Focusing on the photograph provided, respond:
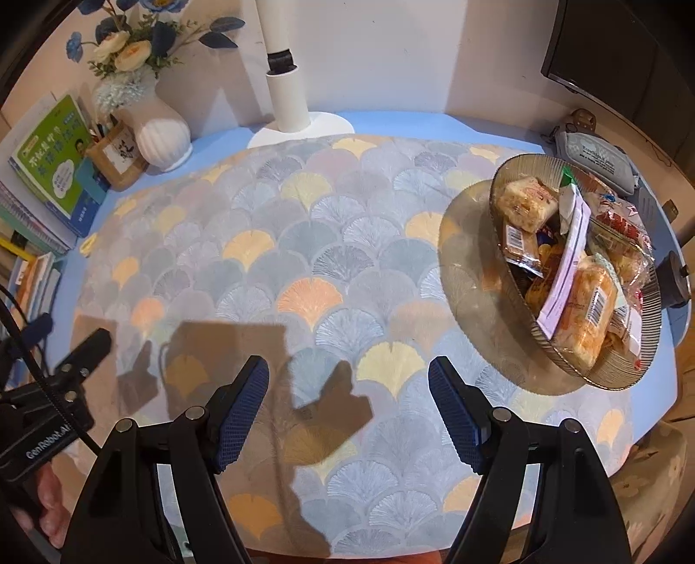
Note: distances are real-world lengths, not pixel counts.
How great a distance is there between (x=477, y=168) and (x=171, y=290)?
41.2 cm

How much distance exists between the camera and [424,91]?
0.344 m

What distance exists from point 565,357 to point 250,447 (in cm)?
27.4

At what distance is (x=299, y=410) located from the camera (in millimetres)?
207

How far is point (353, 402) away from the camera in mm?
207

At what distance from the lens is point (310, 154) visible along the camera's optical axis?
12.03 inches

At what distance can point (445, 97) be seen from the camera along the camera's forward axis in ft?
1.146

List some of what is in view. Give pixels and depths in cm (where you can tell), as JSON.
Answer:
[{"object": "ribbed glass bowl", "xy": [643, 369]}, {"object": "grey pouch", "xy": [595, 161]}, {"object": "fan-patterned mat", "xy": [303, 260], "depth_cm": 26.1}]

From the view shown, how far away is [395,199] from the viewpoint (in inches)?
11.33

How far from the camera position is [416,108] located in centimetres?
37.6

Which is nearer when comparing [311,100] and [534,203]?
[534,203]

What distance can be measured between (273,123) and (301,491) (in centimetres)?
47.8

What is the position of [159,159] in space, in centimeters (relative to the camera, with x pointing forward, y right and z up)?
(32.5, -30.8, 21.5)

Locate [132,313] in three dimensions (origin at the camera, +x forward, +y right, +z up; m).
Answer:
(0.249, -0.259, -0.029)

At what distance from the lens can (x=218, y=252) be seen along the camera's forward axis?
0.272 m

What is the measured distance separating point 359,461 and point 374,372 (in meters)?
0.079

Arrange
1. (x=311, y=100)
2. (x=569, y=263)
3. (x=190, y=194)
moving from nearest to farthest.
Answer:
(x=569, y=263) < (x=190, y=194) < (x=311, y=100)

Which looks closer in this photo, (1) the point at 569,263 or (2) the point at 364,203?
(1) the point at 569,263
